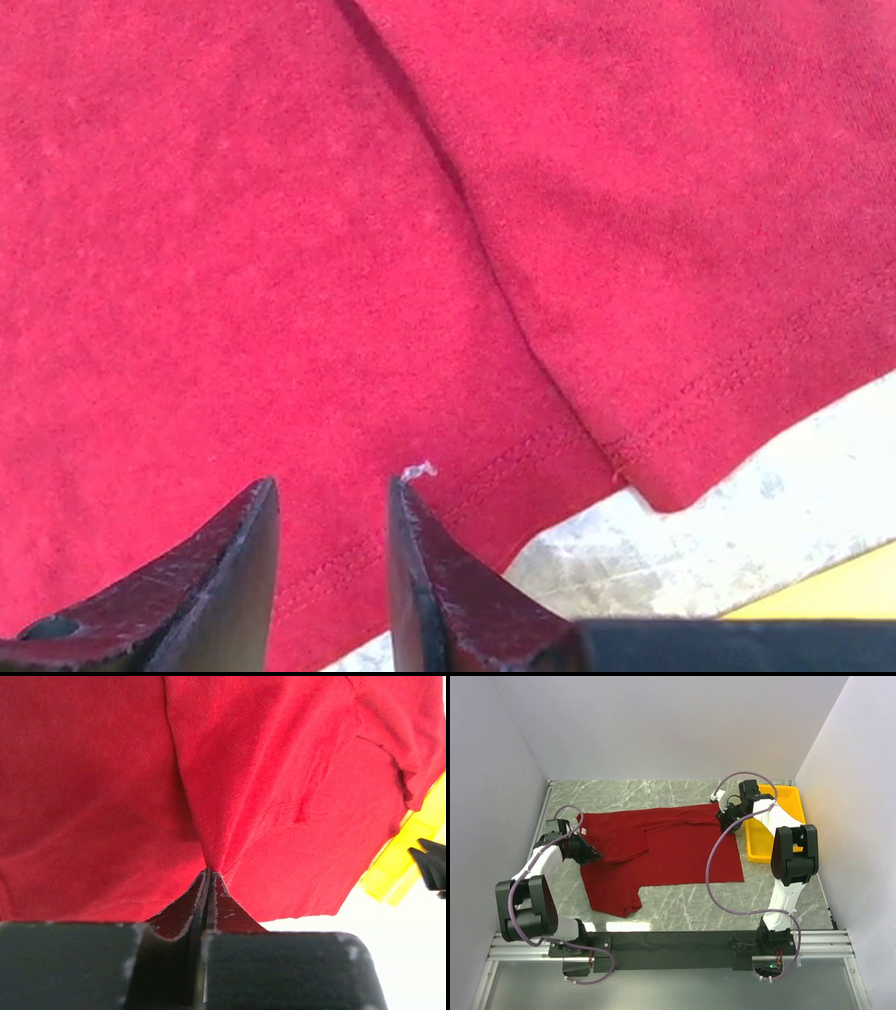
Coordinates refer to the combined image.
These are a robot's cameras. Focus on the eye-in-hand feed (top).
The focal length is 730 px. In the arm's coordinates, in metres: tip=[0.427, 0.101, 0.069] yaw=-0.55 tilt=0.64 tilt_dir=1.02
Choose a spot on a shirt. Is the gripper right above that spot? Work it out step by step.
Shirt: at (120, 247)
Going straight down, the gripper lands at: (337, 430)
Gap right in the picture ≈ -0.057 m
Gap up in the picture ≈ 0.049 m
Picture right, in the arm's axes = (cos(yaw), sin(yaw)) = (cos(-0.55), sin(-0.55)) = (0.853, -0.523)
Picture up, in the arm's axes = (-sin(yaw), cos(yaw)) = (0.523, 0.853)
Move = gap right × picture right + gap up × picture up = -0.057 × (0.853, -0.523) + 0.049 × (0.523, 0.853) = (-0.023, 0.072) m
New position = tip + move = (0.427, 0.101) + (-0.023, 0.072) = (0.404, 0.173) m
Length of the move = √((-0.023)² + 0.072²) = 0.076 m
Lined up (within 0.02 m)? 0.076 ≥ 0.02, so no
